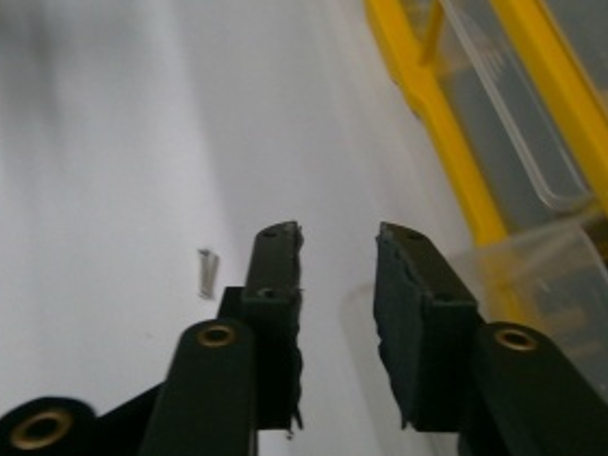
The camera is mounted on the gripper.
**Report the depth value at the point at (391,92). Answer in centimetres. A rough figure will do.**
29 cm

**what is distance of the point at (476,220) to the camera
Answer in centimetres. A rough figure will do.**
24 cm

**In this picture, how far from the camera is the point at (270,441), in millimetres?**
229 mm

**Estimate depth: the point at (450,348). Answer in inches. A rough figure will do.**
3 in

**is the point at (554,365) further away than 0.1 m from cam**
No

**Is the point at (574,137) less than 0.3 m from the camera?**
Yes

